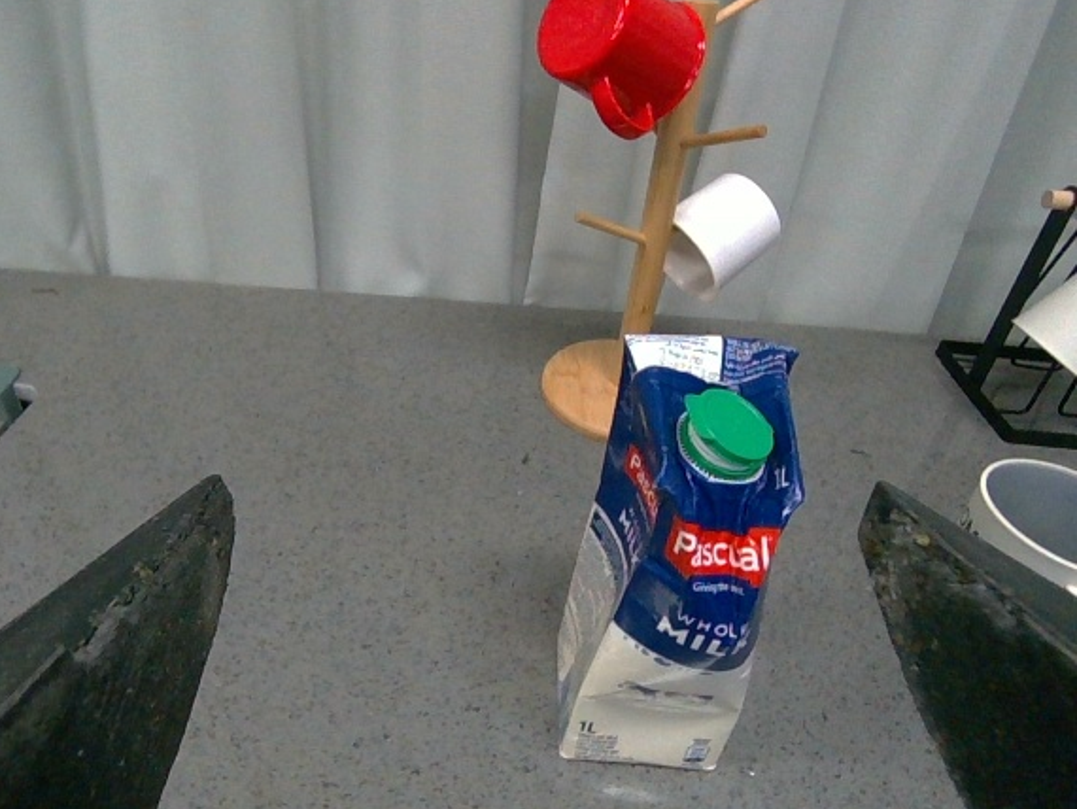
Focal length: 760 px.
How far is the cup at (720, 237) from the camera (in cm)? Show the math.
Real size ≈ 6.2 cm
Edges: (686, 201), (746, 266)
Size in pixels = √((746 - 686)² + (266 - 201)²) = 88 px
Distance from the camera = focal length · real size / size in pixels = 760 · 6.2 / 88 = 53.5 cm
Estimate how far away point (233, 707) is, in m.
0.364
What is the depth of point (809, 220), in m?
0.664
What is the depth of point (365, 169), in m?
0.657
